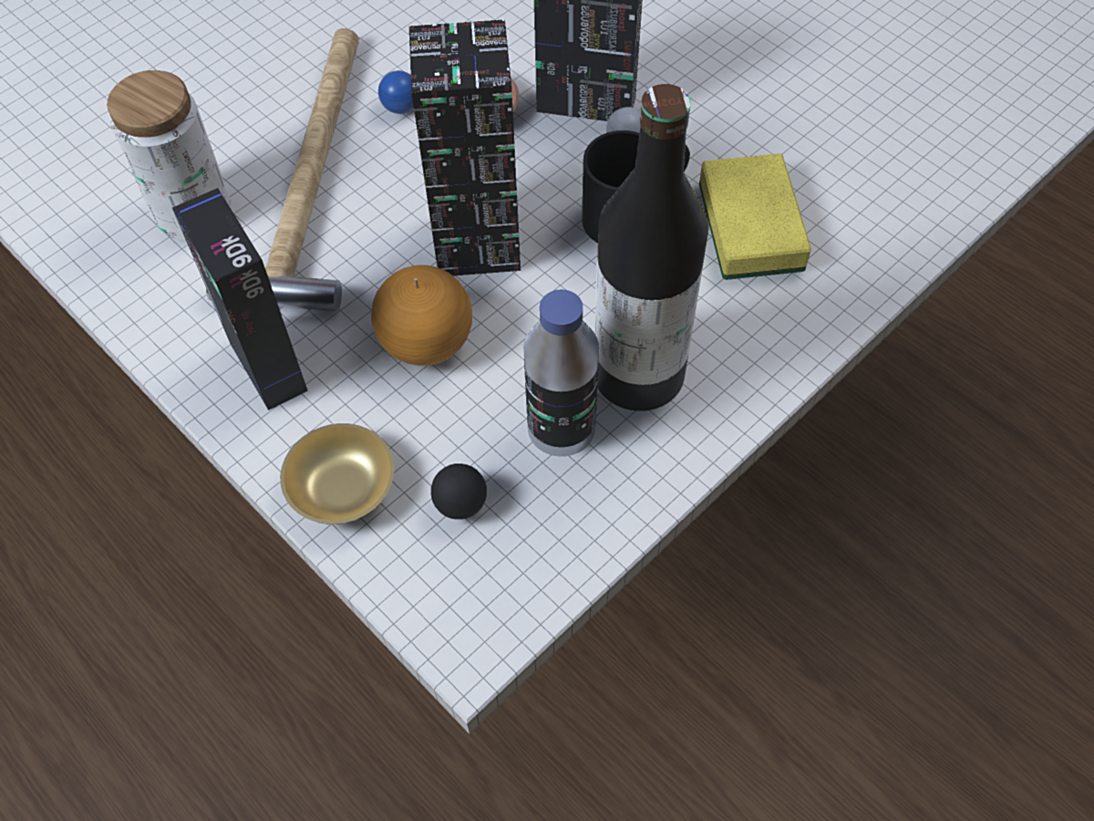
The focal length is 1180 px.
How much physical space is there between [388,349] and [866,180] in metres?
0.469

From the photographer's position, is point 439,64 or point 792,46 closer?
point 439,64

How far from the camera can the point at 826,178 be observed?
108.0 cm

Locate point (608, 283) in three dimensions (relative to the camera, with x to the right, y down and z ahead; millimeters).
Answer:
(44, -90, 834)

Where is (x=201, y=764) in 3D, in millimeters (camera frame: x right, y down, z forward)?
(-450, 460, 1531)

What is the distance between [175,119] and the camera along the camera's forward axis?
36.92 inches

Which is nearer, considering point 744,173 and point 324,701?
point 744,173

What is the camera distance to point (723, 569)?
5.459 ft

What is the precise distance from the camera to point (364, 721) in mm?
1558

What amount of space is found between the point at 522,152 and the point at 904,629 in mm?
906

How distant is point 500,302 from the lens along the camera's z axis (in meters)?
1.012

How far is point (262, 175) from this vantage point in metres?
1.090

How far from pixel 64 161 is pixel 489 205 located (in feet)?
1.433

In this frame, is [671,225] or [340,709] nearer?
[671,225]

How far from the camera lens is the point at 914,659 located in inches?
62.70

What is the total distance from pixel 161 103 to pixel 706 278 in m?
0.472

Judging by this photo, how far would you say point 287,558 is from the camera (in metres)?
1.680
